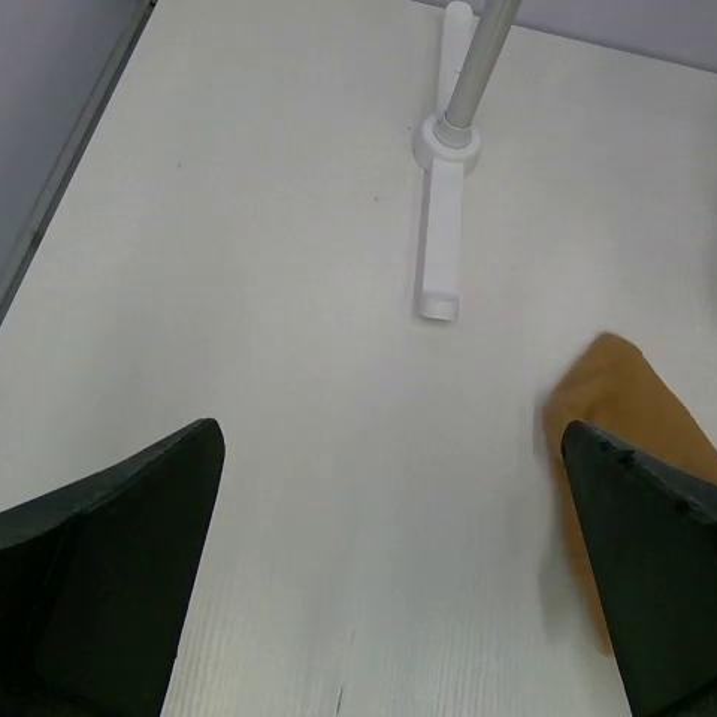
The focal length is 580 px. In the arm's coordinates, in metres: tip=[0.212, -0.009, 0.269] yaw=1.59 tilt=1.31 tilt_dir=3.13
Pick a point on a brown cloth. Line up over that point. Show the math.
Brown cloth: at (614, 392)
Where the gripper would land: (341, 559)
Offset right in the image ≈ 0.210 m
Offset up in the image ≈ 0.134 m
Image right, in the arm's axes = (cos(yaw), sin(yaw)) = (cos(1.59), sin(1.59)) = (-0.019, 1.000)
Image up, in the arm's axes = (-sin(yaw), cos(yaw)) = (-1.000, -0.019)
Move = offset right · image right + offset up · image up = 0.210 · (-0.019, 1.000) + 0.134 · (-1.000, -0.019) = (-0.138, 0.207) m
New position = tip + move = (0.212, -0.009) + (-0.138, 0.207) = (0.074, 0.198) m
Distance to move = √((-0.138)² + 0.207²) = 0.249 m
Lined up already (within 0.02 m)? 0.249 ≥ 0.02, so no
